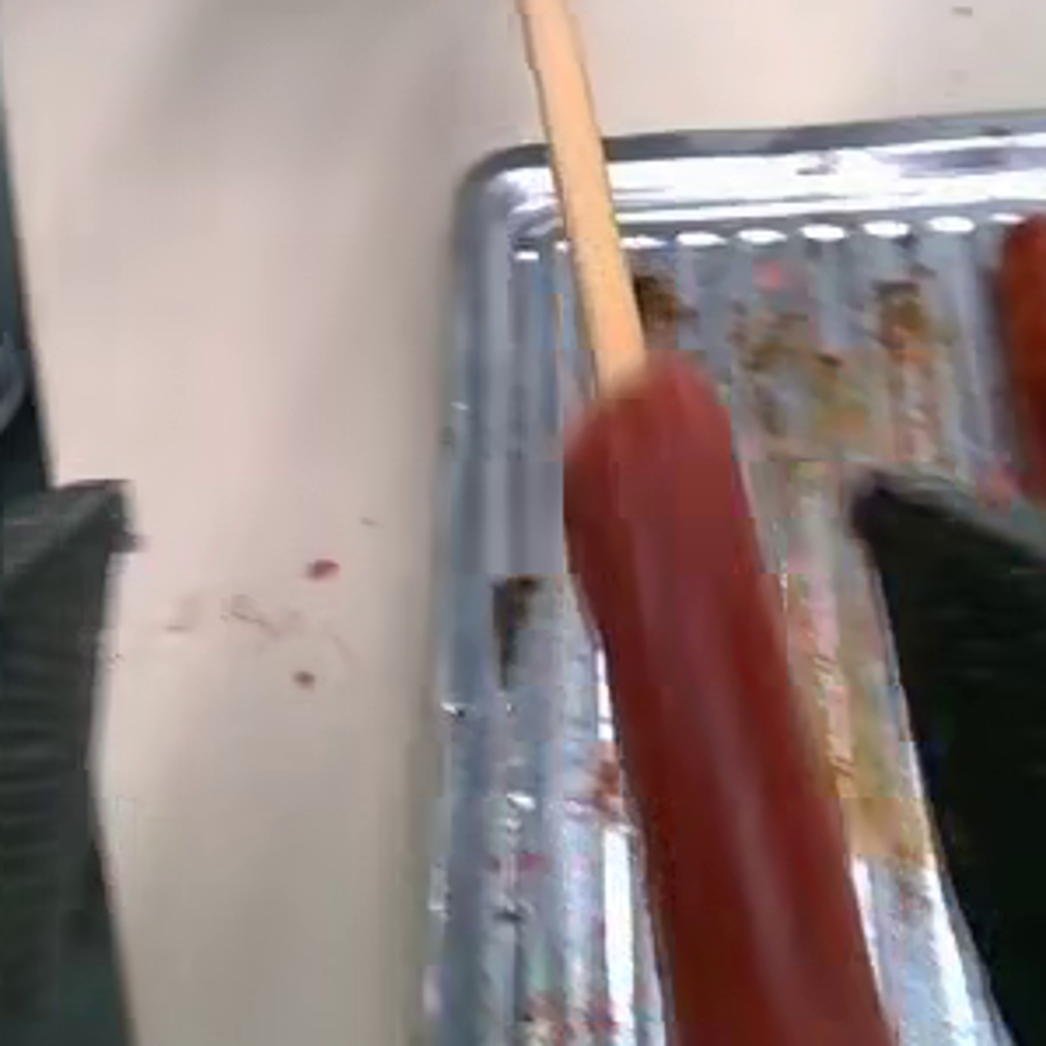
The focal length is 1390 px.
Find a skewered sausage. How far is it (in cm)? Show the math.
Location: (715, 722)
Endpoints: (645, 843), (824, 793)
Size in the image = sqrt((824 - 645)^2 + (843 - 793)^2) = 186 px
Actual size ≈ 1.4 cm
Distance = focal length * actual size / size in the image = 1390 * 1.4 / 186 = 10.5 cm
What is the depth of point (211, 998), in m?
0.227
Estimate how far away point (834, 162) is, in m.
0.276
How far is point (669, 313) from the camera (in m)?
0.269
